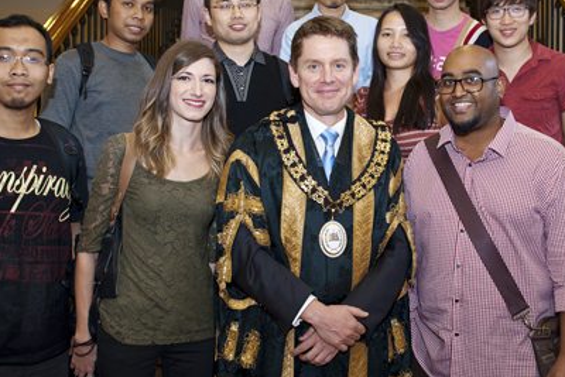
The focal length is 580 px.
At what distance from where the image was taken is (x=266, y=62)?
2.54 metres

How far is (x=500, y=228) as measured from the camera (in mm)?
1839

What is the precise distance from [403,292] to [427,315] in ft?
0.63

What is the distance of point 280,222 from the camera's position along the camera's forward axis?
176 cm

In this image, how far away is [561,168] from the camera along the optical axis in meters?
1.79

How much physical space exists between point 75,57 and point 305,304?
1.59 meters

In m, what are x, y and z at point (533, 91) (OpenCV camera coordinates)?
(1.13, -0.44, 2.56)

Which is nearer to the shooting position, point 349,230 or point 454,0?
point 349,230

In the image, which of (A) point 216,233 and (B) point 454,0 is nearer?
(A) point 216,233

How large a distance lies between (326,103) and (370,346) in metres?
0.76

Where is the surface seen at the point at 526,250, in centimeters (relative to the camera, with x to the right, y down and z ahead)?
(78, 20, 182)

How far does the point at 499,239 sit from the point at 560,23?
3.22 meters

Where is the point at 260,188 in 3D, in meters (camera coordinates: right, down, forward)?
(-0.07, 0.00, 1.76)

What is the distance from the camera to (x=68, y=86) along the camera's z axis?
2475mm

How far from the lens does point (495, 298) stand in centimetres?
181

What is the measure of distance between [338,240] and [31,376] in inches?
42.7

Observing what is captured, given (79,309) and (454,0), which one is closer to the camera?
(79,309)

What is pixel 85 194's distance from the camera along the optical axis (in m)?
2.11

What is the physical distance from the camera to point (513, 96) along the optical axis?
2.60 metres

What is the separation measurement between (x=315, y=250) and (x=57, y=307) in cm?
89

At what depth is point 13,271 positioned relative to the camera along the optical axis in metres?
1.88
